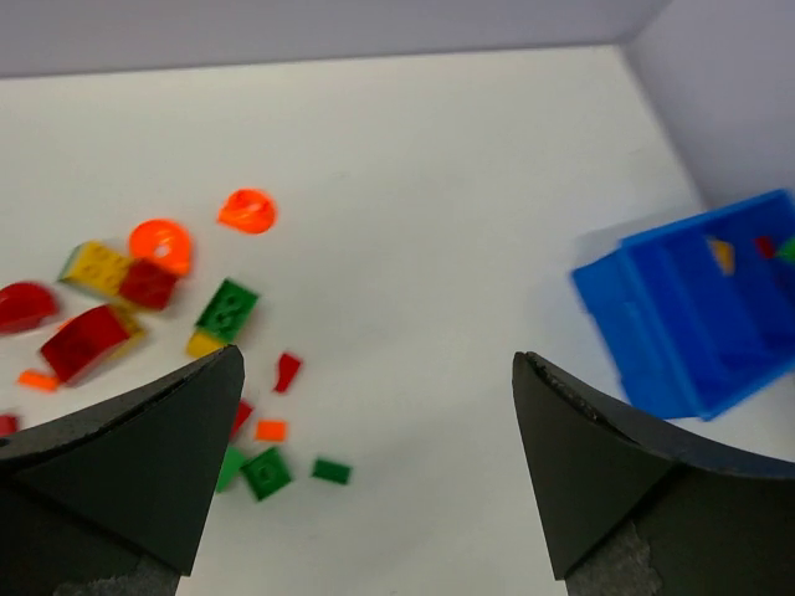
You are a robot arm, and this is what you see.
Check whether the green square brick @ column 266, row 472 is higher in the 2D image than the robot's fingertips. no
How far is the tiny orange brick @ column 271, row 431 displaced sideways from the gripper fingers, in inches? 3.8 inches left
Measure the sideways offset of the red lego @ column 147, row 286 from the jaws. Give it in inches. 7.2 inches left
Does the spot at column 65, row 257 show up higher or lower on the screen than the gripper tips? higher
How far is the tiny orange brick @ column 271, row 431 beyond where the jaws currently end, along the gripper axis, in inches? 3.5 inches
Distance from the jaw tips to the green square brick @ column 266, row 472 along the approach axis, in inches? 2.2 inches
